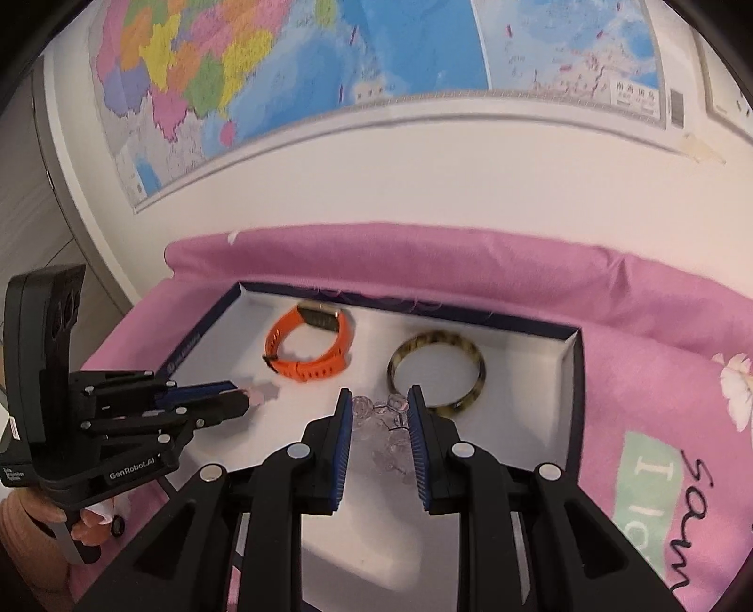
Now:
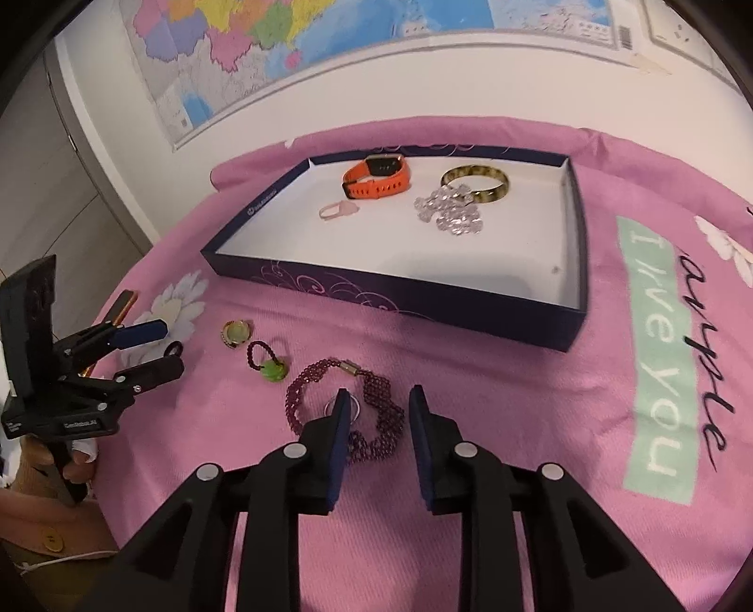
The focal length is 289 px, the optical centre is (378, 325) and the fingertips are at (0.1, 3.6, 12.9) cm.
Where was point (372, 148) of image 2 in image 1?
[307, 287]
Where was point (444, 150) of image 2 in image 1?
[400, 306]
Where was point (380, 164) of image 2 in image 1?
[314, 316]
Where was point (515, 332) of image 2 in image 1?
out of view
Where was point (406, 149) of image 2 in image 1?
[349, 297]
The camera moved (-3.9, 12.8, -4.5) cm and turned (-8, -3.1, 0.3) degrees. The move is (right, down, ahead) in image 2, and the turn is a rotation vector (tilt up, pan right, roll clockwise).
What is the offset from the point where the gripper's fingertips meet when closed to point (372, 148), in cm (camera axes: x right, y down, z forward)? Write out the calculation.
Same point in image 1: (307, 287)
Lens distortion: too large to triangulate
Estimated depth ≈ 26.9 cm
Right of the camera ≈ -0.7 cm
Down from the camera ≈ -19.0 cm
Offset = (right, down, depth) − fingertips = (-0.7, -19.0, 26.9) − (0.1, 3.6, 12.9) = (-0.8, -22.6, 14.0) cm
Between the fingers? no
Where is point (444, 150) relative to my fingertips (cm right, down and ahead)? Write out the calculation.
Same point in image 1: (400, 306)
Lens distortion: too large to triangulate
Estimated depth ≈ 23.6 cm
Right of the camera ≈ 6.4 cm
Down from the camera ≈ -16.9 cm
Offset = (right, down, depth) − fingertips = (6.4, -16.9, 23.6) − (0.1, 3.6, 12.9) = (6.3, -20.5, 10.7) cm
Between the fingers? no
